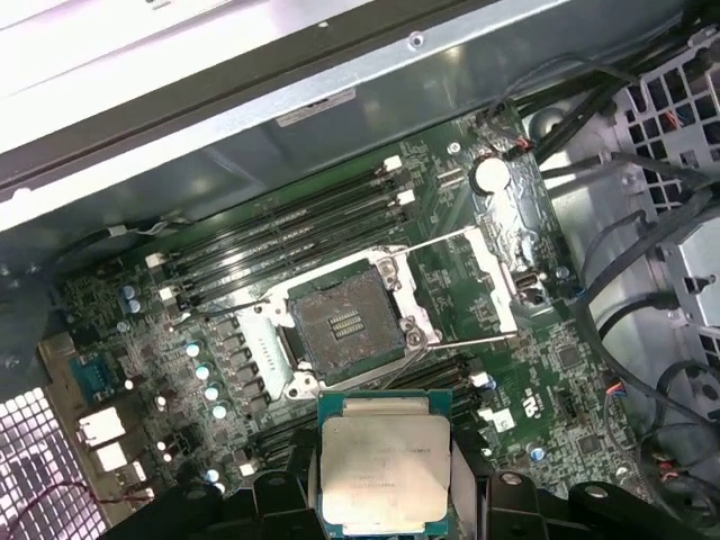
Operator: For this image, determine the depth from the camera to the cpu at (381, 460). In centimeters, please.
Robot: I'd estimate 14 cm.
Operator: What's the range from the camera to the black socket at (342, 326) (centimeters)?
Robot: Close to 27 cm.
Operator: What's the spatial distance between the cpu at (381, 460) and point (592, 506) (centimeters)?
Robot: It's about 6 cm.
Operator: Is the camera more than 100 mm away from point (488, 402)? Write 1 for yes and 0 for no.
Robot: 1
